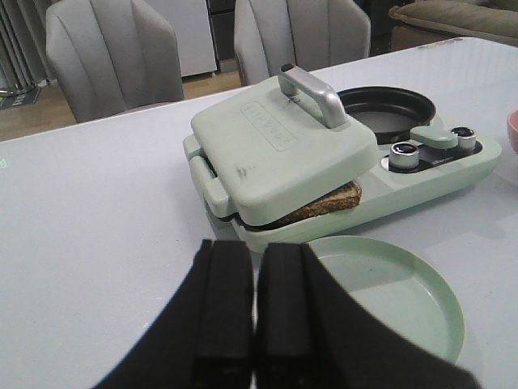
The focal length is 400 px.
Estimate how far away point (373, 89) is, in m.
0.644
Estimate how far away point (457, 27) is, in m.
1.571
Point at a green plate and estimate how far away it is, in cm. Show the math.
Location: (405, 301)
Edges: (327, 237), (465, 336)
Size in the image = √((465 - 327)² + (336 - 237)²) = 170 px
True size ≈ 15.6 cm
Depth = focal length × true size / size in the image = 400 × 15.6 / 170 = 36.7 cm
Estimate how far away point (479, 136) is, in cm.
51.7
